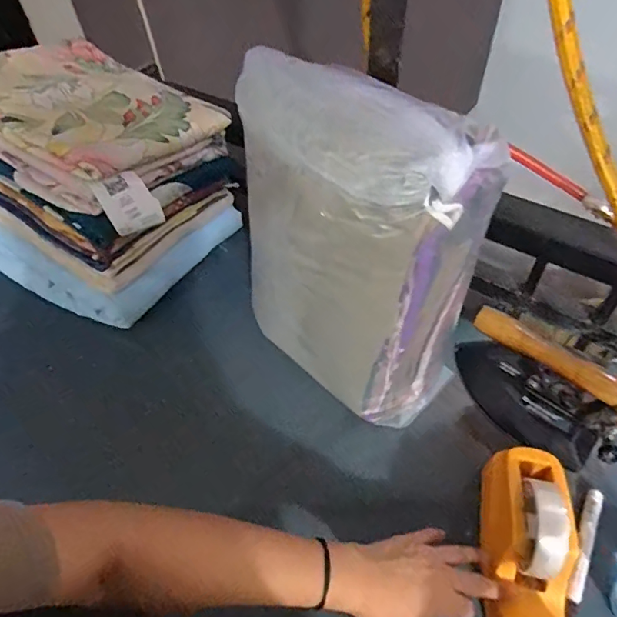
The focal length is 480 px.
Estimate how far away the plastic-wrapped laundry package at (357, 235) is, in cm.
52.8
